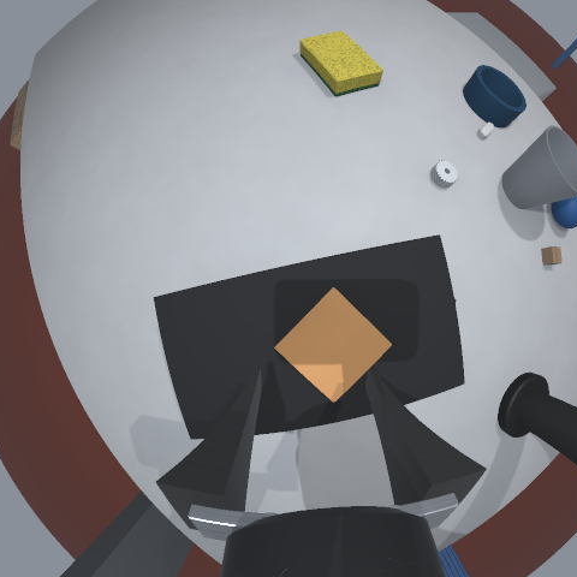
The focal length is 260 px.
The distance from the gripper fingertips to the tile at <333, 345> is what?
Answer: 40 millimeters
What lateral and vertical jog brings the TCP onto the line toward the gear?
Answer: right by 154 millimeters, up by 145 millimeters
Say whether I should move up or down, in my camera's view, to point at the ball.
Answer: up
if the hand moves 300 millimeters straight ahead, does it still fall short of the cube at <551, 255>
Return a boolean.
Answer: false
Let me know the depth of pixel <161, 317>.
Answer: 192 millimeters
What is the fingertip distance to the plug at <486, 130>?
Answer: 374 millimeters
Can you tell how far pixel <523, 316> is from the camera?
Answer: 255 millimeters
